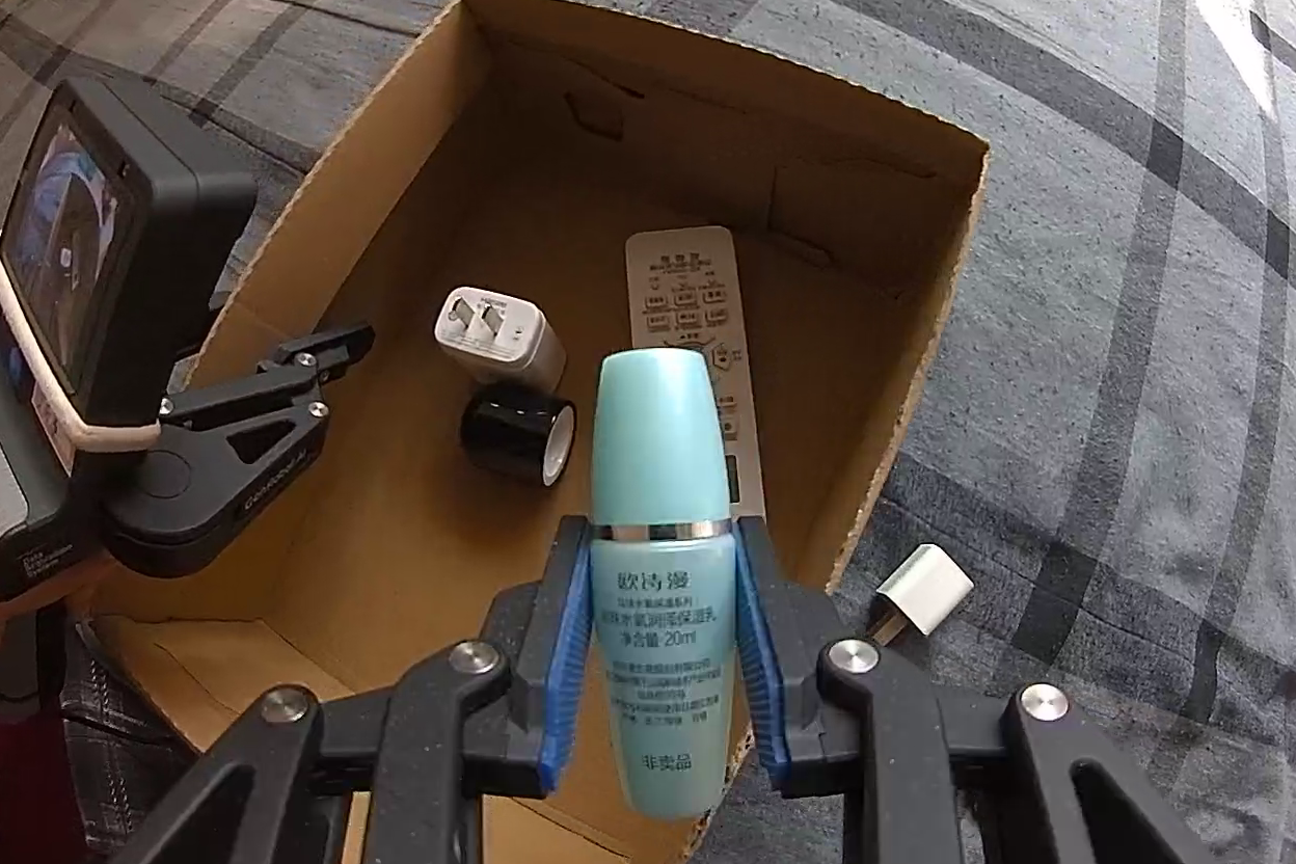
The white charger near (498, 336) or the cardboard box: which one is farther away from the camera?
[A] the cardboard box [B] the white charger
A

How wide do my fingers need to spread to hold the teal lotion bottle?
25 mm.

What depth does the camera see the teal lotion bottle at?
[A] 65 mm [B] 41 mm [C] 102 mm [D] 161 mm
C

